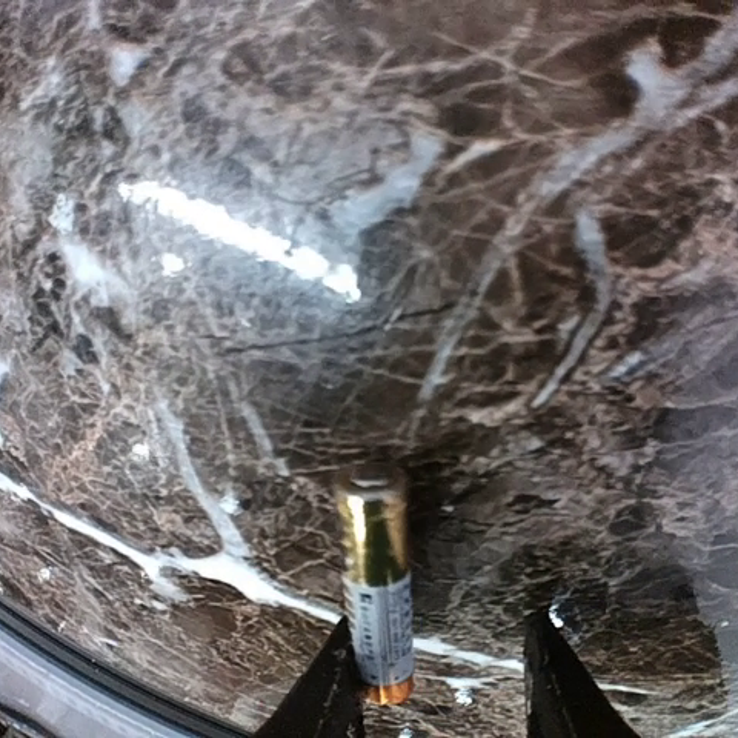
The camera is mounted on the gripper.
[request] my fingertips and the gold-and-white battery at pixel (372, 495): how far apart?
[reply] About 4.2 cm from the gold-and-white battery at pixel (372, 495).
